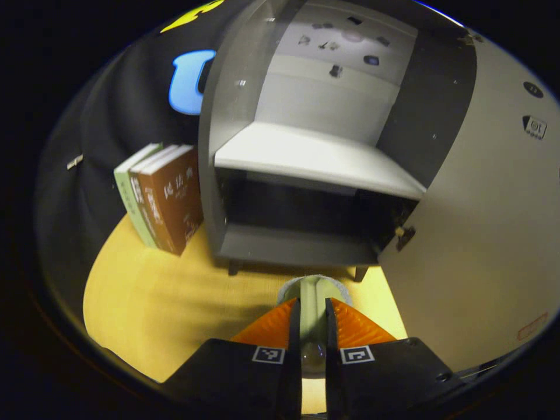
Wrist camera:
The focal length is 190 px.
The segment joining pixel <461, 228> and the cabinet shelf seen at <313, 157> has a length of 26.2 cm.
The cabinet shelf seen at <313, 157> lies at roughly 28.7 cm from the camera.
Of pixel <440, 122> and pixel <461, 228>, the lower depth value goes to pixel <461, 228>.
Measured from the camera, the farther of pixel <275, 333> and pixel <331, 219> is pixel <331, 219>.
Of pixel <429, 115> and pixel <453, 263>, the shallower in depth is pixel <453, 263>.
